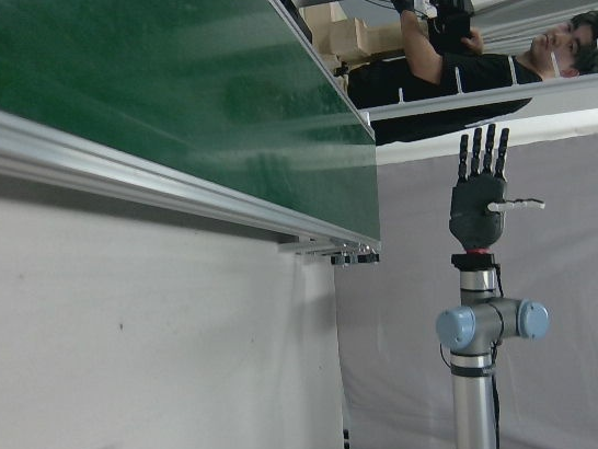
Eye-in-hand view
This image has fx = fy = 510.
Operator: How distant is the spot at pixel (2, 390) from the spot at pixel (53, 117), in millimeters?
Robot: 306 millimeters
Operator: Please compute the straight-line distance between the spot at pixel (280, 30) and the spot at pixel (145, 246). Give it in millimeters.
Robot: 332 millimeters
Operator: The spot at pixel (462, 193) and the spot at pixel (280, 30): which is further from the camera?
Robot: The spot at pixel (462, 193)
